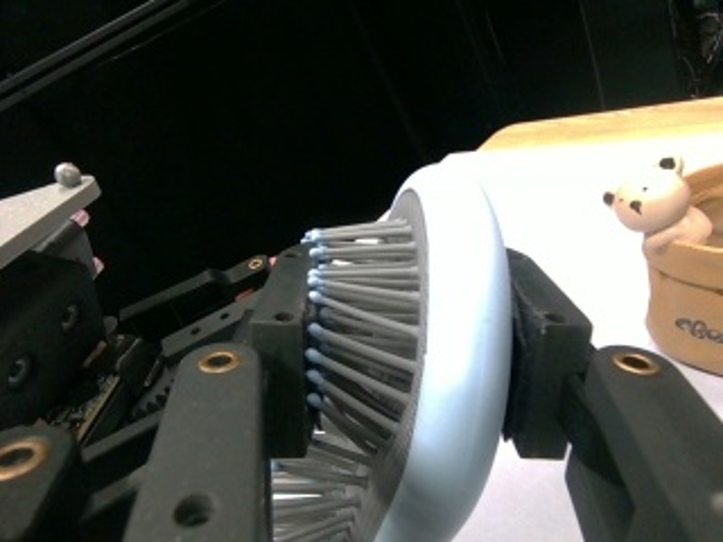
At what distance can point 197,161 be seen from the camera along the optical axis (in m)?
1.11

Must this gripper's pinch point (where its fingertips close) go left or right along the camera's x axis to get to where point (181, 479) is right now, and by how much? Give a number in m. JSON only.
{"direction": "left", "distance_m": 0.027}

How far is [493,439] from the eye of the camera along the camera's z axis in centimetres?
7.4

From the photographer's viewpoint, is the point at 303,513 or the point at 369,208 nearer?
the point at 303,513

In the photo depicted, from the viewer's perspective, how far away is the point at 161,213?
1092 millimetres

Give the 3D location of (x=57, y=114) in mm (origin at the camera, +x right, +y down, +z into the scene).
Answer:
(-583, -302, 934)

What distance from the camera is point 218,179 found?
114.7cm

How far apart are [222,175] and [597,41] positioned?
965mm

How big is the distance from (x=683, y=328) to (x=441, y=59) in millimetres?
1381

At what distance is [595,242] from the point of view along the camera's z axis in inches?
13.38

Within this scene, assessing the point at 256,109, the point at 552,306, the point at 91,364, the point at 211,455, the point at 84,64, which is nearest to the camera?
the point at 211,455

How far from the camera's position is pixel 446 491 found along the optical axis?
0.07 m

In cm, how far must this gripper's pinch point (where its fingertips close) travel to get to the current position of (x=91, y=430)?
8.1

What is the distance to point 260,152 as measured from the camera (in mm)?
1194

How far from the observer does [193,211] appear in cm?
112.9

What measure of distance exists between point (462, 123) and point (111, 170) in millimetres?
1008

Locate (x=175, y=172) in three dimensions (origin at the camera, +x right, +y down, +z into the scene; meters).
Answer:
(-0.415, -0.219, 1.090)

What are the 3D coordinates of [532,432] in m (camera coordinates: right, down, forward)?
(0.028, 0.026, 0.080)

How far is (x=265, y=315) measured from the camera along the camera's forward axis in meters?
0.08

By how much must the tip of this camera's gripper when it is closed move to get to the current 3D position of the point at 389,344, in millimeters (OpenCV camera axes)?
(-4, 6, -26)

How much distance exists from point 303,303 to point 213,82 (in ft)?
3.77

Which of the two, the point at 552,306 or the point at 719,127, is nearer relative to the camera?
the point at 552,306

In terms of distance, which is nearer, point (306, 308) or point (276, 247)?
point (306, 308)

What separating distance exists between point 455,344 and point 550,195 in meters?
0.38

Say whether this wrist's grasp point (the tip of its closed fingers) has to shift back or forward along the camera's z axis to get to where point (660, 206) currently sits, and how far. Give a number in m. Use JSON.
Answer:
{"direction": "forward", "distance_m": 0.077}

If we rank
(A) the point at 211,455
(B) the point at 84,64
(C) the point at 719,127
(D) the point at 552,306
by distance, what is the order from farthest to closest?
(B) the point at 84,64
(C) the point at 719,127
(D) the point at 552,306
(A) the point at 211,455

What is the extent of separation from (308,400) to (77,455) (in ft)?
0.12
